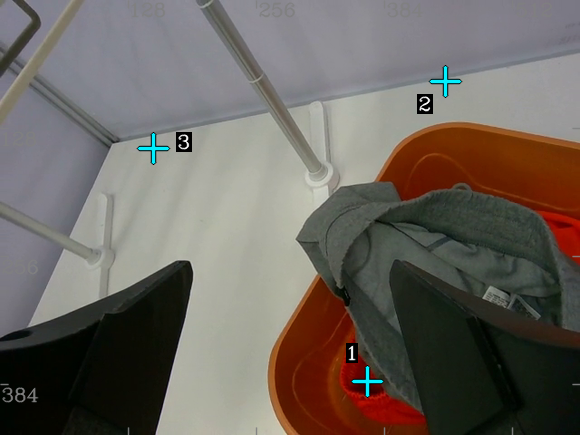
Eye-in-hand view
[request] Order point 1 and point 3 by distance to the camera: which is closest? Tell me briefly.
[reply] Closer: point 1
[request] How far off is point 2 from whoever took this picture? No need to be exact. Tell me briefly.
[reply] About 66 centimeters from the camera.
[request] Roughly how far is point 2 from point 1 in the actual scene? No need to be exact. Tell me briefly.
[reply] Close to 55 centimeters.
